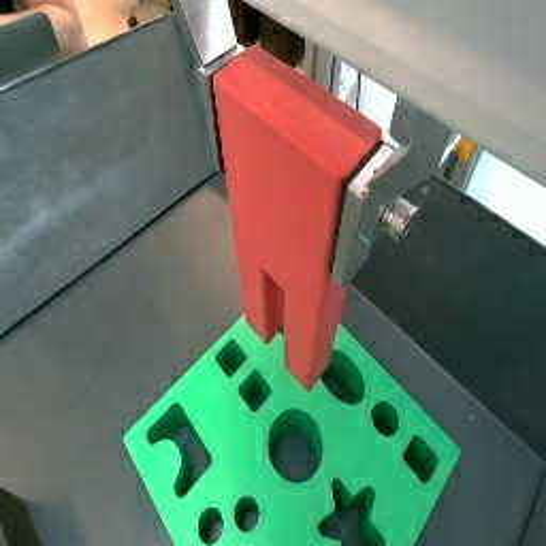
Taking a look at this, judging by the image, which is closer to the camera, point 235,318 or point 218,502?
point 218,502

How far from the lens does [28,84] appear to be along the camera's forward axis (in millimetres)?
461

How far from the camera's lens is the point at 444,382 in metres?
0.400

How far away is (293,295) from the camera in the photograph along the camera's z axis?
0.169m

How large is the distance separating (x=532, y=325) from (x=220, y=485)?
1.049 ft

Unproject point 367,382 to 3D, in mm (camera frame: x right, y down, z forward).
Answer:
(106, 87, 348)

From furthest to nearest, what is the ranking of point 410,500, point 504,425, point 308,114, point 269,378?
point 504,425 → point 269,378 → point 410,500 → point 308,114

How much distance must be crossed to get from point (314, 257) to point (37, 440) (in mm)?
392

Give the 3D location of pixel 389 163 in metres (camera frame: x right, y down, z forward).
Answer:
(0.038, -0.025, 0.102)

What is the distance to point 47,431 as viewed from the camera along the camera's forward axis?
0.375 m

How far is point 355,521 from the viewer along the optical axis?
325 millimetres

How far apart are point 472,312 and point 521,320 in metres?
0.044

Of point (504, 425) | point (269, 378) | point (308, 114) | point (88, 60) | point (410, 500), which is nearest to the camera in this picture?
point (308, 114)

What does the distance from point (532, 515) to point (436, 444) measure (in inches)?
4.44

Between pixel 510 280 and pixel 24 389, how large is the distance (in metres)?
0.547

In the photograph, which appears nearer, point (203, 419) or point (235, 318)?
point (203, 419)

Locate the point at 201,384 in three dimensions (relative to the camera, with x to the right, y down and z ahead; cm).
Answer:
(-6.8, 8.8, 34.8)

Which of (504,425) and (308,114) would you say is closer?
(308,114)

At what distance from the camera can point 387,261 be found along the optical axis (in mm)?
417

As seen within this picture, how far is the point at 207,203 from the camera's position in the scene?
55.3cm

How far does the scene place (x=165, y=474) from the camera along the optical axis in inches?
12.05

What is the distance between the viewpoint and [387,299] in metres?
0.436

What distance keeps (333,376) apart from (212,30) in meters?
0.331
